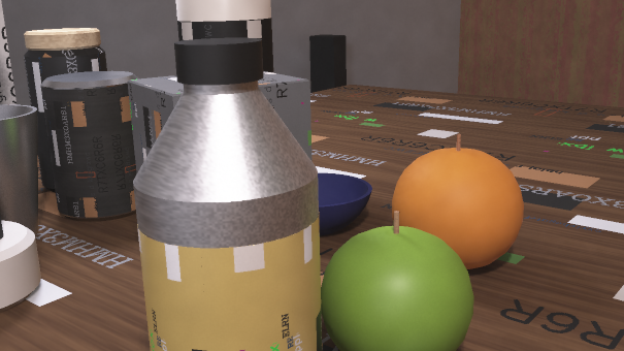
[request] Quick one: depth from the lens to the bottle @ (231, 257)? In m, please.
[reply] The depth is 0.215 m.
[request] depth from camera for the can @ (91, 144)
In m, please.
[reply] I'd estimate 0.502 m.
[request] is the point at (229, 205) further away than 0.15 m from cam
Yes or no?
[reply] Yes
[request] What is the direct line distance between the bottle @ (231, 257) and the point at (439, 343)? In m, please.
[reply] Just about 0.113 m.
